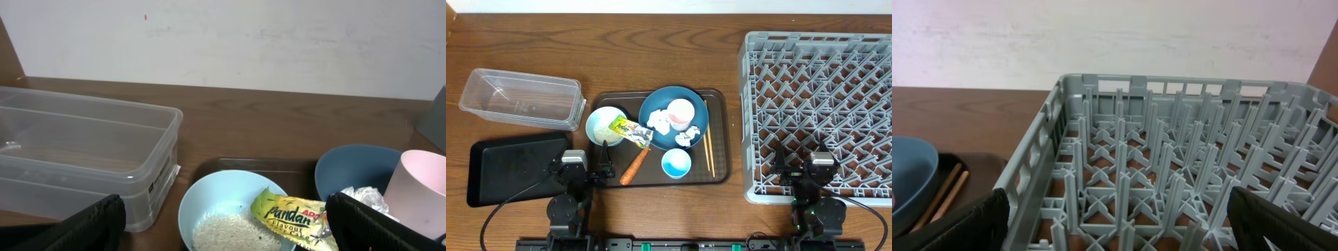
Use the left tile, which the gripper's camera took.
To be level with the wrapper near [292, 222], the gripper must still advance 75 mm.
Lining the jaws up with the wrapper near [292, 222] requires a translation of 63 mm right and 98 mm down.
